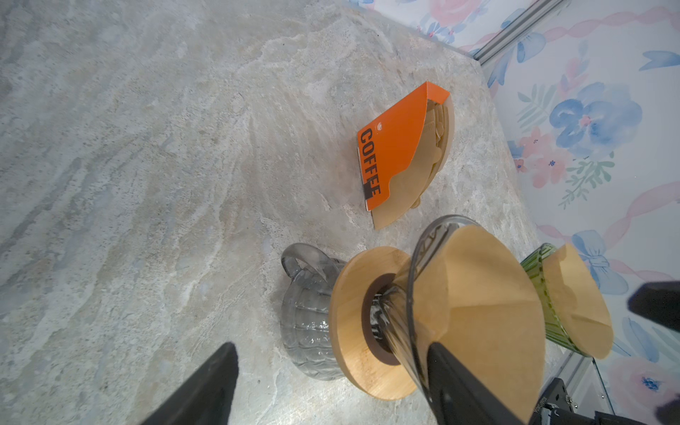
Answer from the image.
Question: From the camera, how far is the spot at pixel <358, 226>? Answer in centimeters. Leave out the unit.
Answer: 32.1

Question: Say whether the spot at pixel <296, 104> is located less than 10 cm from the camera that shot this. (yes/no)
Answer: No

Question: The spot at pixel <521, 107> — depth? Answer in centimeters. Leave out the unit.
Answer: 65.3

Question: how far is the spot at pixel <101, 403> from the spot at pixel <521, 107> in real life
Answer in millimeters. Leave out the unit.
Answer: 928

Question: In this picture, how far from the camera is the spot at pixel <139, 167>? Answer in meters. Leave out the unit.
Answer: 0.213

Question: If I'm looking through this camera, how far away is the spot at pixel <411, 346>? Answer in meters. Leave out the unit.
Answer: 0.100

